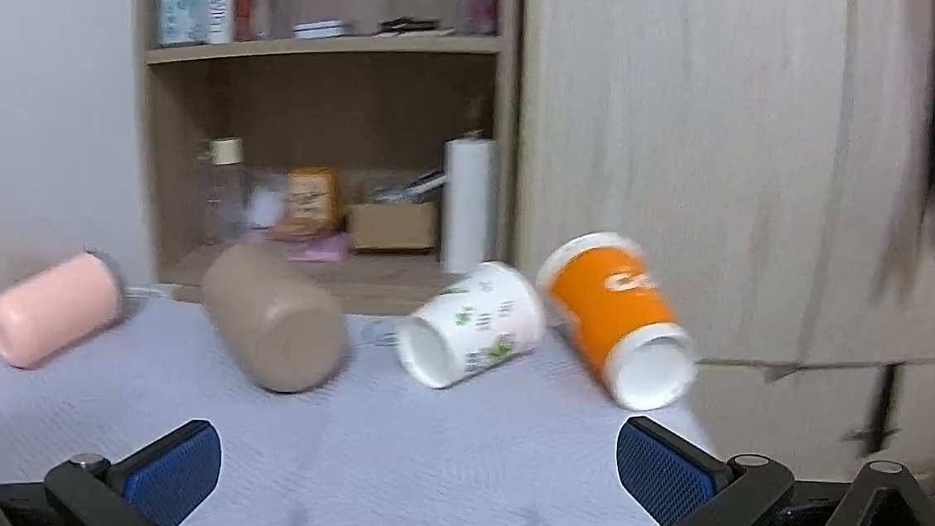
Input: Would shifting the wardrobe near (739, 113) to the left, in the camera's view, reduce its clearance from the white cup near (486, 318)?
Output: yes
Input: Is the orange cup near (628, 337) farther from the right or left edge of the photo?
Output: left
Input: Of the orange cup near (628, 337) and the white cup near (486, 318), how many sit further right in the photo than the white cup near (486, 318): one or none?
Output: one
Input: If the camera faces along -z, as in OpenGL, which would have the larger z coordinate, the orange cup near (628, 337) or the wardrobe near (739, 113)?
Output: the orange cup
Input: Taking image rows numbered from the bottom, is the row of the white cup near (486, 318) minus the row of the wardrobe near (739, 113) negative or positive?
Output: negative
